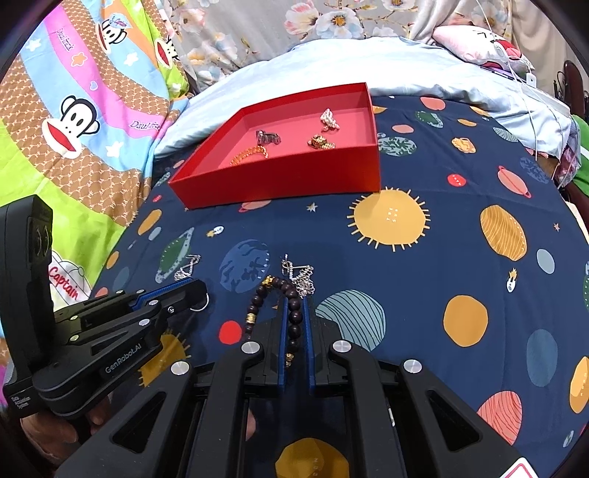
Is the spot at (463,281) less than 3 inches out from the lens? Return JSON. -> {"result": false}
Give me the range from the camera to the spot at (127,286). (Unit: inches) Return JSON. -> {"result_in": 9.1}
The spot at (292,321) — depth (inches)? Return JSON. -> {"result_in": 4.6}
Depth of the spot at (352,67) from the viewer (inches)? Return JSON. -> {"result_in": 17.9}
